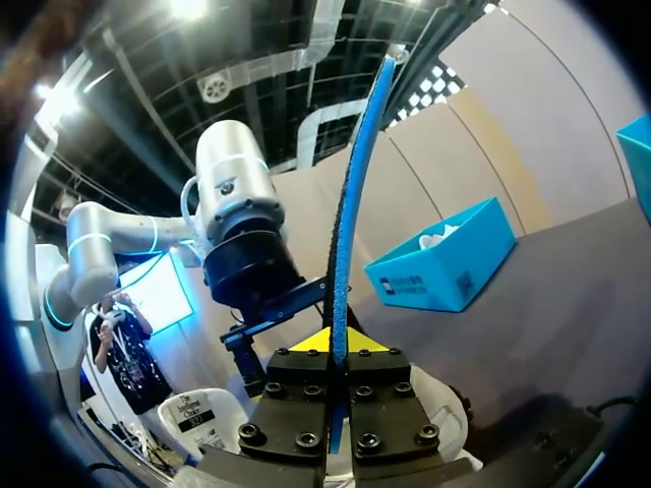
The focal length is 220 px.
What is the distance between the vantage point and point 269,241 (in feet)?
0.473

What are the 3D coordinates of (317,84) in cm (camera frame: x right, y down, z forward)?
(-46.3, -346.5, 349.9)

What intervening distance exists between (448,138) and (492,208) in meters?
1.810

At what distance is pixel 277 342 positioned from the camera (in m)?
1.615

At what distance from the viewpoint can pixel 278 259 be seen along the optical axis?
0.468 ft

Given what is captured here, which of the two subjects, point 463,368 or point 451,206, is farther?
point 451,206

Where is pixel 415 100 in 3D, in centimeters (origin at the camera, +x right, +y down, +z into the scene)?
(184.2, -365.8, 405.2)

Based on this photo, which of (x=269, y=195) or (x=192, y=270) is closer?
(x=269, y=195)

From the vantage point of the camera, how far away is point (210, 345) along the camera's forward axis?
5.151 ft

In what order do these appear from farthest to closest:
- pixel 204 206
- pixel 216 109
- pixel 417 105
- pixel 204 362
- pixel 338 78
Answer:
pixel 417 105 → pixel 338 78 → pixel 216 109 → pixel 204 362 → pixel 204 206

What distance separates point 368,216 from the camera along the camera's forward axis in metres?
1.937

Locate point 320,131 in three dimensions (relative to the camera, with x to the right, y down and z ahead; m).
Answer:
(-0.490, -3.048, 4.906)

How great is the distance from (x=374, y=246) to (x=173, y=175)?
14.834ft

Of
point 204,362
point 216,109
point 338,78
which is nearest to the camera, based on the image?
point 204,362

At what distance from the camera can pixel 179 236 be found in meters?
0.486

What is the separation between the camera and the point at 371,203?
6.349 feet

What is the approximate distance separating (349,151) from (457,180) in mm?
1095

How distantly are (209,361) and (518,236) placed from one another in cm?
329.0

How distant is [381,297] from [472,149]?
195.2 centimetres

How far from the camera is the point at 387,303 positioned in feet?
2.153

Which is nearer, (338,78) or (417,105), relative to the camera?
(338,78)

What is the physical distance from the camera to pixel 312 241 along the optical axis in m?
1.752

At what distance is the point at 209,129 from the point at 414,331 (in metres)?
0.516
